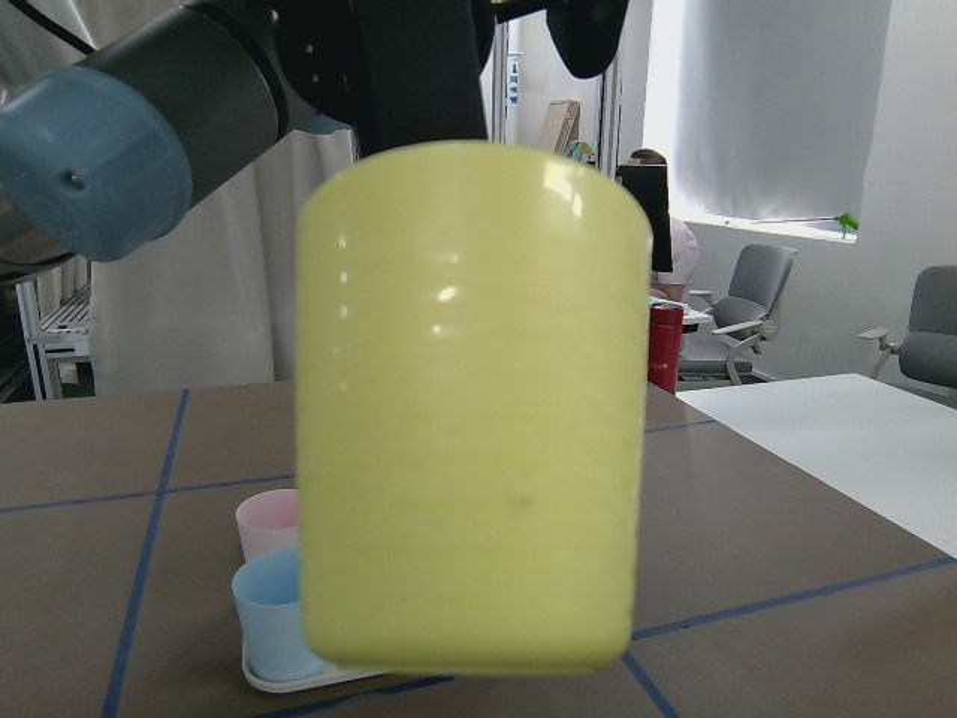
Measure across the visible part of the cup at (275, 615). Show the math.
True size ≈ 9.5 cm
Opposite edges: (261, 556), (290, 679)
Apparent size = sqrt((290 - 261)^2 + (679 - 556)^2) = 126 px
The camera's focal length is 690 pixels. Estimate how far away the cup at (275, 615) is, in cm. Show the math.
Depth = focal length * true size / apparent size = 690 * 9.5 / 126 = 52.0 cm
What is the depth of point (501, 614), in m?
0.104
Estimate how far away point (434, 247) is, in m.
0.112
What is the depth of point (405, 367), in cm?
11.0
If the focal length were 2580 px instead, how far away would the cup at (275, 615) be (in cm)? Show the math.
Depth = focal length * true size / apparent size = 2580 * 9.5 / 126 = 194.5 cm
